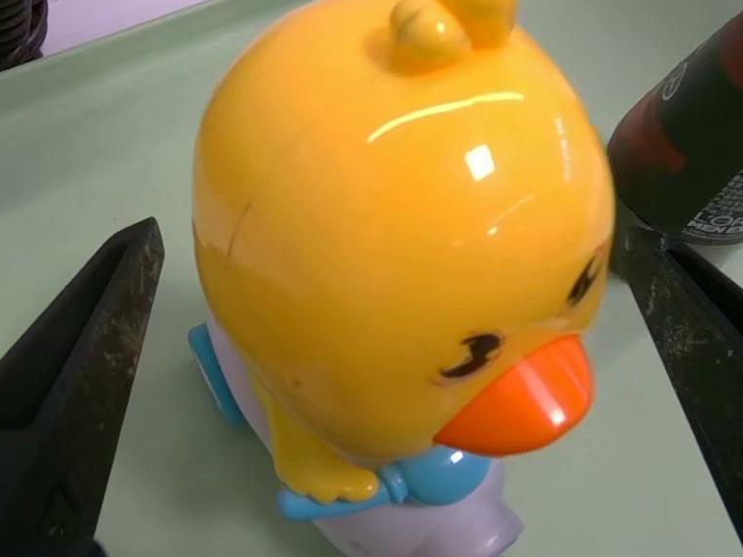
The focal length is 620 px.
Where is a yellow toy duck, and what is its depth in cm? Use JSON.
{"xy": [401, 228], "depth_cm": 5.7}
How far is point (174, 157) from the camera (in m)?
0.20
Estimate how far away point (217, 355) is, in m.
0.14
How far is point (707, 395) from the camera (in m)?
0.09
